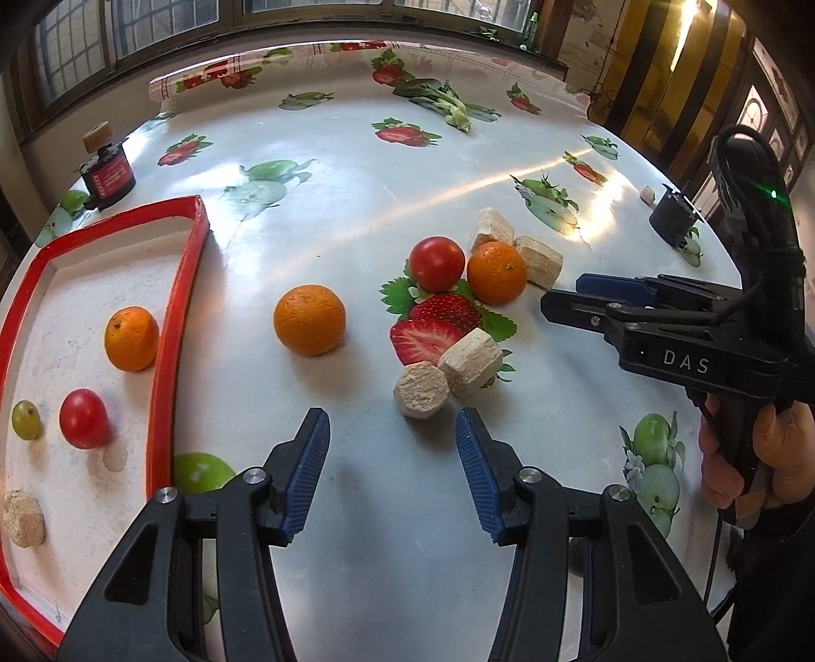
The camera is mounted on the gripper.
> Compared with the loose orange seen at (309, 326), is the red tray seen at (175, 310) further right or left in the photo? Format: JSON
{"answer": "left"}
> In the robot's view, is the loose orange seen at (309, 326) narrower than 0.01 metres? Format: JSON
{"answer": false}
